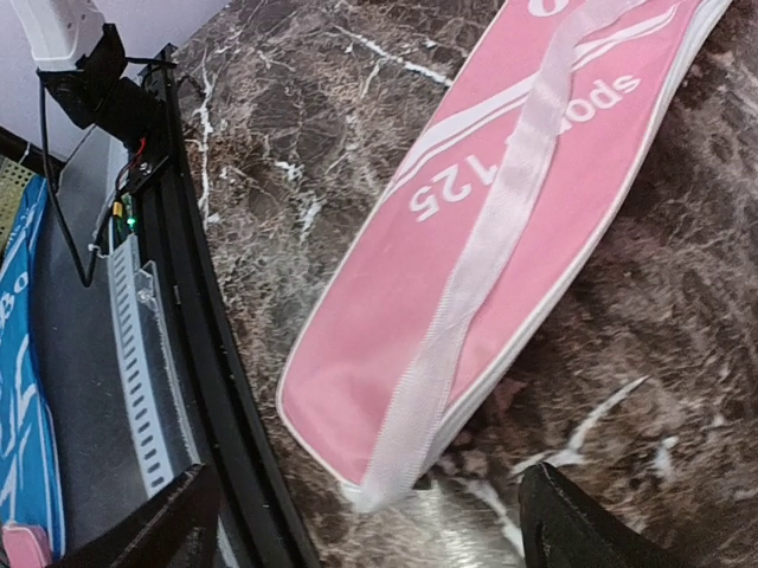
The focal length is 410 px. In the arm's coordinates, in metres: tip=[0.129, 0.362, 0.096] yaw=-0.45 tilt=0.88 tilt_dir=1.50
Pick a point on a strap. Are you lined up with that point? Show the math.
Strap: pixel (419, 397)
Where the gripper would land if lowered straight down: (429, 469)
Gap right in the picture ≈ -0.001 m
Gap up in the picture ≈ 0.027 m
Picture right, in the arm's axes = (cos(yaw), sin(yaw)) = (cos(-0.45), sin(-0.45)) = (0.900, -0.435)
Picture up, in the arm's axes = (-sin(yaw), cos(yaw)) = (0.435, 0.900)
Move = gap right × picture right + gap up × picture up = -0.001 × (0.900, -0.435) + 0.027 × (0.435, 0.900) = (0.011, 0.025) m
Target = tip + move = (0.129, 0.362) + (0.011, 0.025) = (0.140, 0.387) m
Distance to move = √(0.011² + 0.025²) = 0.027 m
Lined up (within 0.02 m)? 0.027 ≥ 0.02, so no
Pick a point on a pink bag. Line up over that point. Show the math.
Pink bag: pixel (501, 200)
Where the gripper would land if lowered straight down: (429, 469)
Gap right in the picture ≈ 0.037 m
Gap up in the picture ≈ 0.102 m
Picture right, in the arm's axes = (cos(yaw), sin(yaw)) = (cos(-0.45), sin(-0.45)) = (0.900, -0.435)
Picture up, in the arm's axes = (-sin(yaw), cos(yaw)) = (0.435, 0.900)
Move = gap right × picture right + gap up × picture up = 0.037 × (0.900, -0.435) + 0.102 × (0.435, 0.900) = (0.078, 0.076) m
Target = tip + move = (0.129, 0.362) + (0.078, 0.076) = (0.207, 0.438) m
Distance to move = √(0.078² + 0.076²) = 0.109 m
Lined up before the move (within 0.02 m)? 0.109 ≥ 0.02, so no
